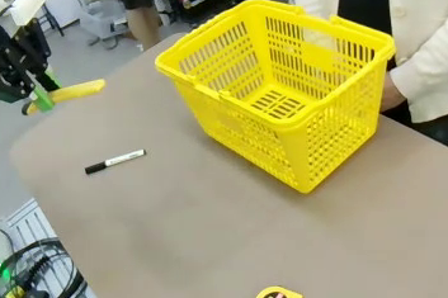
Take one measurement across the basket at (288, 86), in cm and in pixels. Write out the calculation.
True size ~ 28.2 cm
Edge pixels: (231, 150), (314, 16)
Apparent size = sqrt((314 - 231)**2 + (150 - 16)**2) = 158 px
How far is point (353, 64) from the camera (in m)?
0.74
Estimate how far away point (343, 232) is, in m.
0.68
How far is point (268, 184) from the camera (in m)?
0.78
